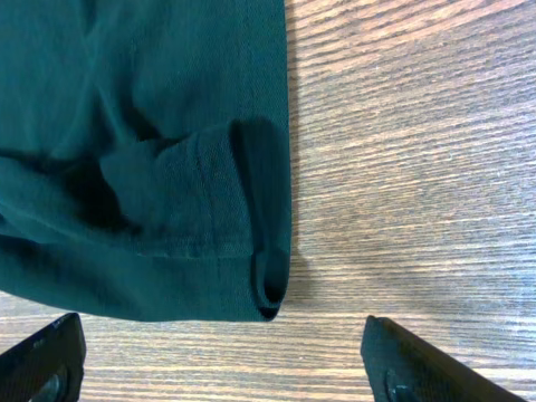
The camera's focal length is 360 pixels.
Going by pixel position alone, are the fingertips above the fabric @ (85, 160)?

No.

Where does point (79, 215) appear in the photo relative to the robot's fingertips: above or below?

Point (79, 215) appears above the robot's fingertips in the photo.

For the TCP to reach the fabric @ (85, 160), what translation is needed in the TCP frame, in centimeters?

7.3 cm left, 1.5 cm up and 9.8 cm forward, gripper frame.

